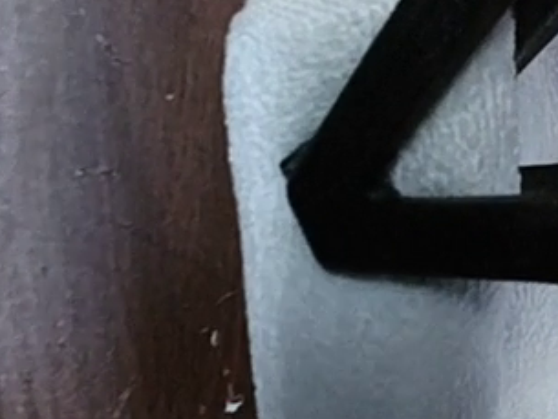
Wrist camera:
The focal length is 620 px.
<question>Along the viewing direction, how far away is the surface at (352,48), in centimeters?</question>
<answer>9.0 cm.</answer>
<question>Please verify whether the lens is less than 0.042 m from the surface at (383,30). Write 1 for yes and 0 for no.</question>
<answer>0</answer>
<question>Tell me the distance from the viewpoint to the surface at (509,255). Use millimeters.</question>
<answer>67 mm.</answer>
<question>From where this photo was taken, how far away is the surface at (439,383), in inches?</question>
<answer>3.6 in.</answer>
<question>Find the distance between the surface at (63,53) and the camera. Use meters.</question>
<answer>0.109 m.</answer>
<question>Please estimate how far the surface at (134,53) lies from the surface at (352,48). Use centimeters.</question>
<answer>4.4 cm.</answer>
